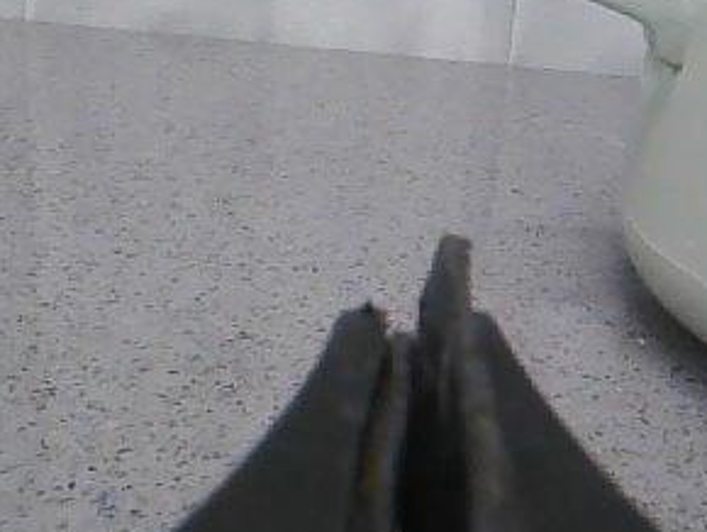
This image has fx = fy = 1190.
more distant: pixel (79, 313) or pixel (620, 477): Pixel (79, 313)
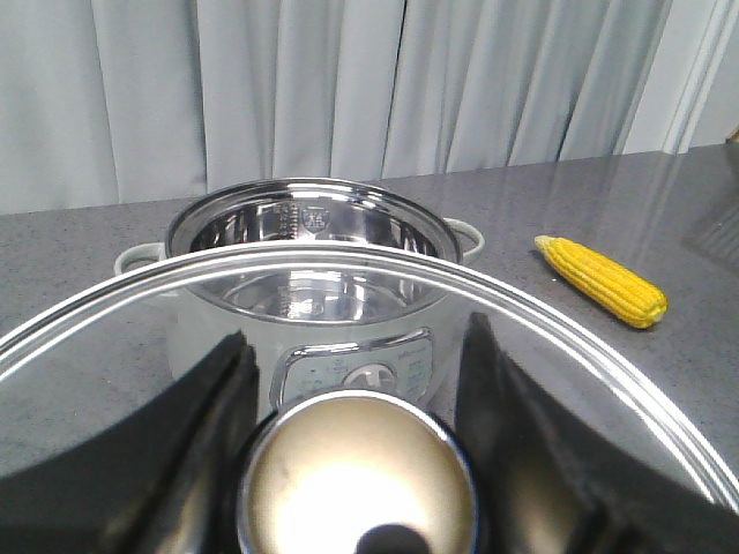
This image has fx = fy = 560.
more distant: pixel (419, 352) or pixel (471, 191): Pixel (471, 191)
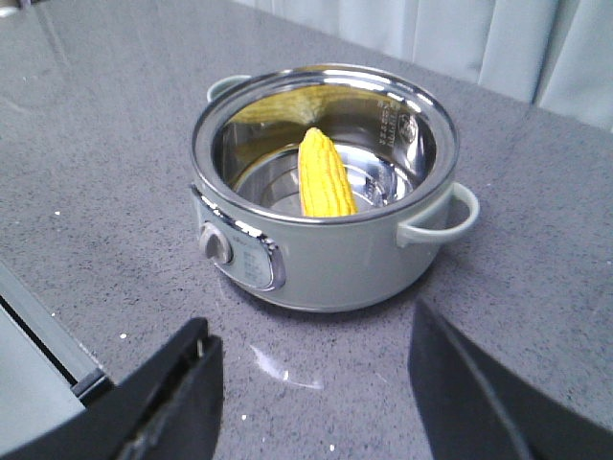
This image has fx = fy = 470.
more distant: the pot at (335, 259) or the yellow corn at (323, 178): The yellow corn
